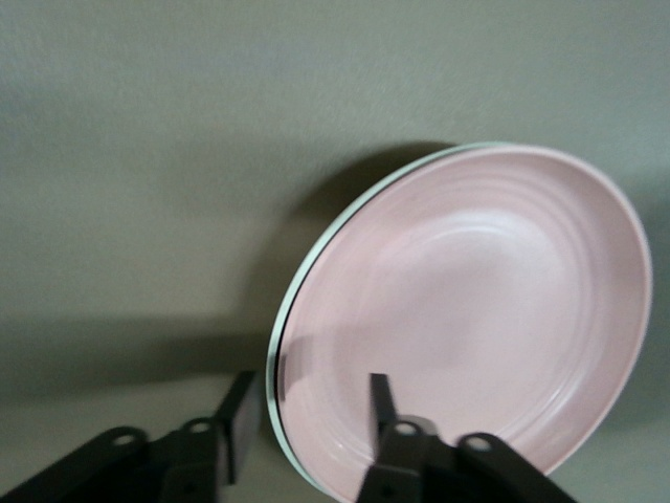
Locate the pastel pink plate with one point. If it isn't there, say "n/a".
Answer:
(472, 324)
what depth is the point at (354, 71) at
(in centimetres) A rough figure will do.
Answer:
Roughly 16 centimeters.
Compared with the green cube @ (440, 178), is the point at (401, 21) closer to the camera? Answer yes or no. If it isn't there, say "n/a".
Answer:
n/a
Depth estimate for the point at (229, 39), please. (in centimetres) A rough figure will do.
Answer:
Roughly 14 centimeters from the viewpoint.
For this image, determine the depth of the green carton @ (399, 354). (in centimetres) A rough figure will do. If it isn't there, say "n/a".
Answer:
n/a
